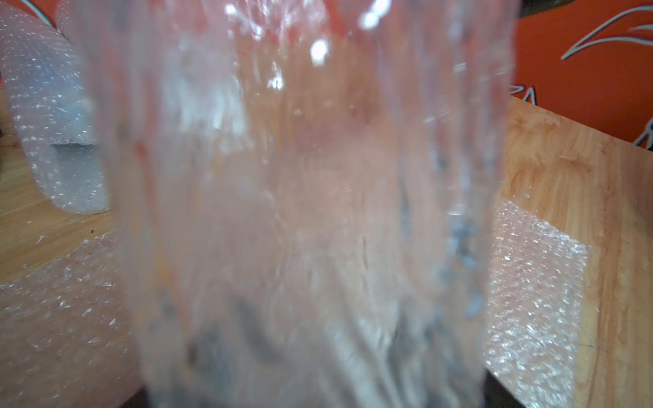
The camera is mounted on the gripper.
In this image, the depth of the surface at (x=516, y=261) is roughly 0.20 m.
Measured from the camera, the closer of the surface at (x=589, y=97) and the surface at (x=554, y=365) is the surface at (x=554, y=365).
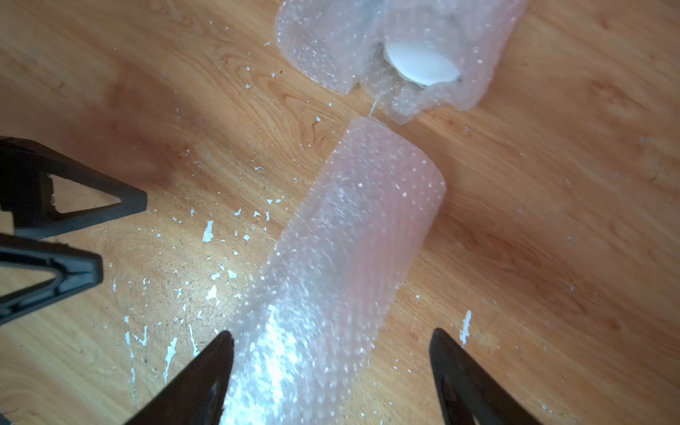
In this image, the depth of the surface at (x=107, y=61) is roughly 0.24 m.
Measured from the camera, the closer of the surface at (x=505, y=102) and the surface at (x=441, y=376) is the surface at (x=441, y=376).
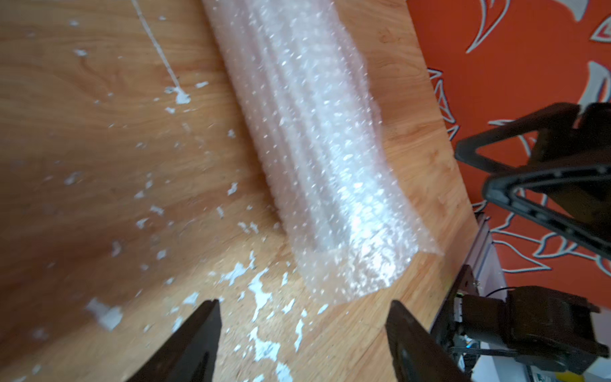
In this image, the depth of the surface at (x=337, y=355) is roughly 0.22 m.
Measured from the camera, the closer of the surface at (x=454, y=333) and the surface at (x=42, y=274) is the surface at (x=42, y=274).
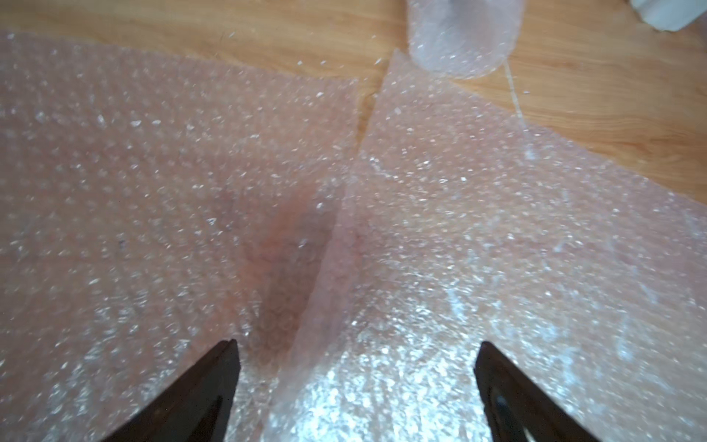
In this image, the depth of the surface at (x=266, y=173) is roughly 0.17 m.
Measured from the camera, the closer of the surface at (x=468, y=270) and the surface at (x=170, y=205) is the surface at (x=170, y=205).
